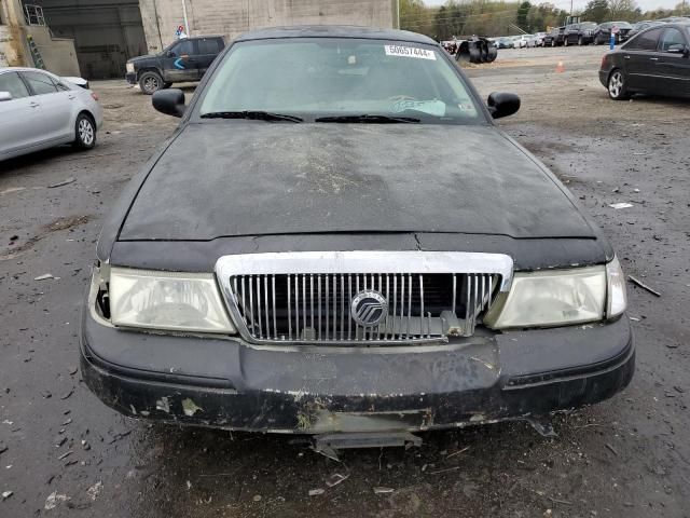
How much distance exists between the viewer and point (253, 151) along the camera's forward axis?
8.20ft

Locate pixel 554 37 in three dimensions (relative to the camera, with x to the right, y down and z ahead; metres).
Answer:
(17.94, -18.95, 45.69)

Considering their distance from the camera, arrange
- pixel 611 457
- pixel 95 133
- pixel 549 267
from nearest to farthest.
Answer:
pixel 549 267, pixel 611 457, pixel 95 133

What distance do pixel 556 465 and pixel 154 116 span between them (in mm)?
13060

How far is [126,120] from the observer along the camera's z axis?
41.4 feet

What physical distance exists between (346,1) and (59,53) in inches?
605

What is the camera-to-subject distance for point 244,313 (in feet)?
5.65

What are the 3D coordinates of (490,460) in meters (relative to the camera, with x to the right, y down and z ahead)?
(0.57, 0.79, 2.11)

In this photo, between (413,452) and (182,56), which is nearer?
(413,452)

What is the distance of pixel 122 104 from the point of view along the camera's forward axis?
15.9 meters

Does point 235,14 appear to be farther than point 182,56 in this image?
Yes

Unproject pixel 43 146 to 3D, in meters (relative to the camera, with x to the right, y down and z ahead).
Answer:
(-4.45, -1.67, 7.89)

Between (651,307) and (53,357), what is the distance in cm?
359

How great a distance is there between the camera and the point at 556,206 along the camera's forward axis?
6.77 feet

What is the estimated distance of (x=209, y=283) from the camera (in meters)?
1.72

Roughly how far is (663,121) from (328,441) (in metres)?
10.5

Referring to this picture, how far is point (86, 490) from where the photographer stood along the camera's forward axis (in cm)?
200

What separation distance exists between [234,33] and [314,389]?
30.6 metres

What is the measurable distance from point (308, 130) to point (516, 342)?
1636mm

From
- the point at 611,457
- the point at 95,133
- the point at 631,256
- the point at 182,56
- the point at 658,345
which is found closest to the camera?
the point at 611,457

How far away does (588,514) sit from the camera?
6.12 feet

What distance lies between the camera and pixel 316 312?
5.69 ft

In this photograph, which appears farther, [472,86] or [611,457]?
[472,86]
